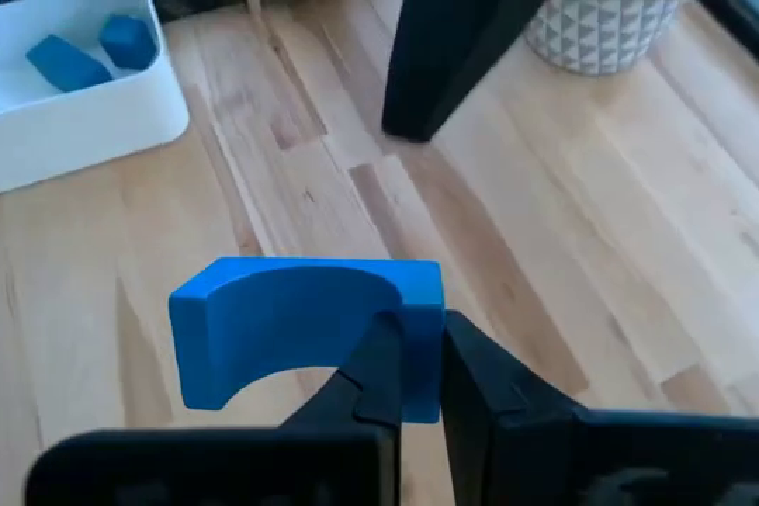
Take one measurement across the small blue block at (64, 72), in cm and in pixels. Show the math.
Real span ≈ 3.7 cm
Edge pixels: (56, 87), (79, 50)
Apparent span = √((79 - 56)² + (87 - 50)²) = 44 px
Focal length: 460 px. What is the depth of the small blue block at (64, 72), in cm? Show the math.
Distance = focal length × real span / apparent span = 460 × 3.7 / 44 = 38.7 cm
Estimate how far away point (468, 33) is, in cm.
9.6
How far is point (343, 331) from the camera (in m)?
0.125
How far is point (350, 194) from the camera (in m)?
0.369
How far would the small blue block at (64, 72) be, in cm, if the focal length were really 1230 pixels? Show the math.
Distance = focal length × real span / apparent span = 1230 × 3.7 / 44 = 103.4 cm
